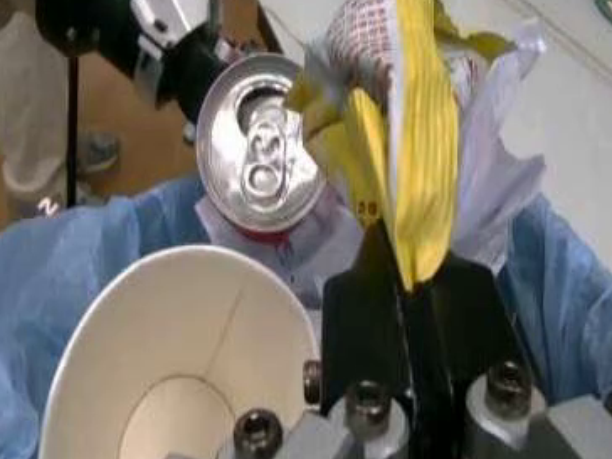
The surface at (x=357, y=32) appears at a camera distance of 135 mm.
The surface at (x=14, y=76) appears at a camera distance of 1231 mm.
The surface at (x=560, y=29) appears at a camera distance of 785 mm.
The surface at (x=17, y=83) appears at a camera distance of 1237 mm.
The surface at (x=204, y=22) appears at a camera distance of 277 mm.
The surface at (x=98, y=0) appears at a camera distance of 295 mm.
